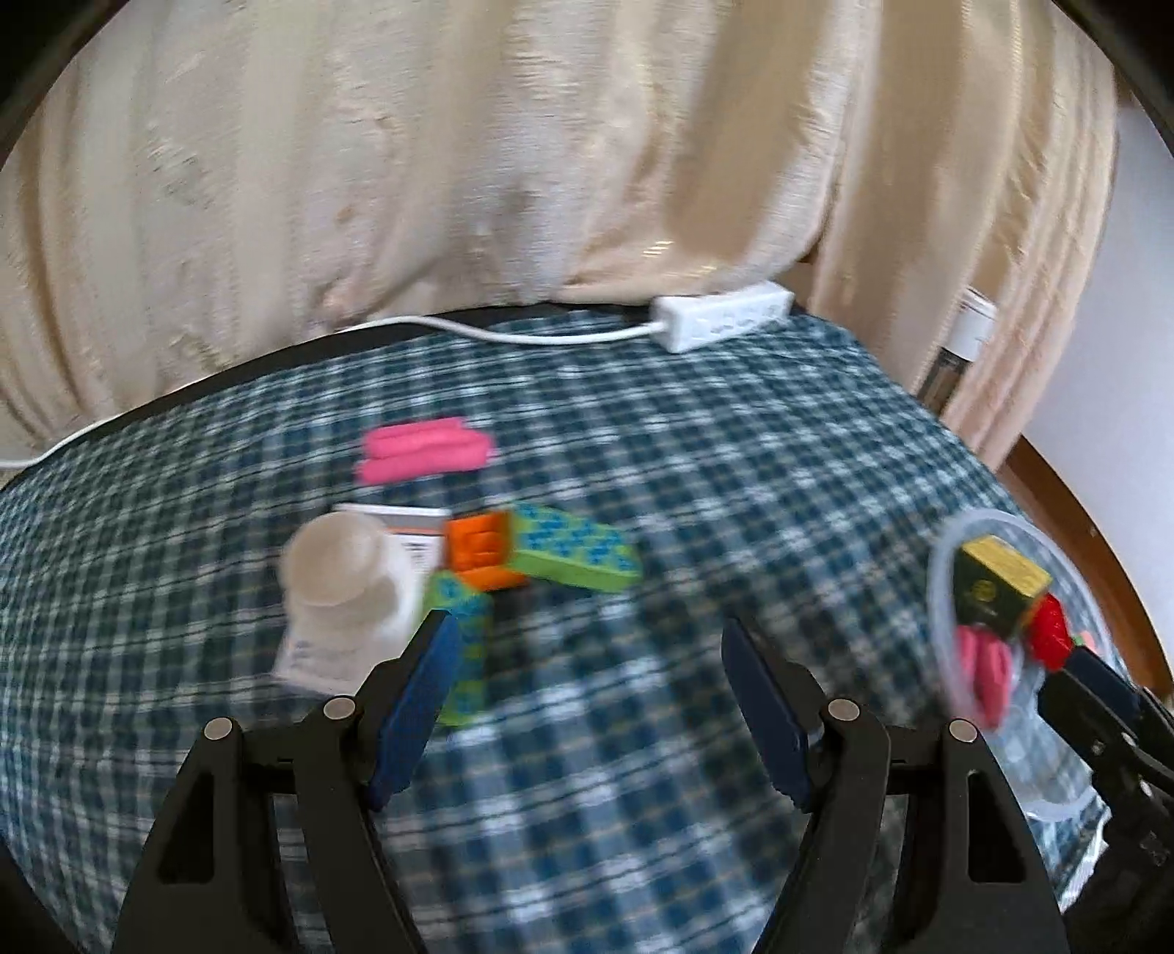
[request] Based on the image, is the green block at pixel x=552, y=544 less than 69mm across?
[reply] yep
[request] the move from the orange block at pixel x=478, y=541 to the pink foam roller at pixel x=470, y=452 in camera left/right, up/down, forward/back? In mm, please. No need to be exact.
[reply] left 17, up 46 and forward 50
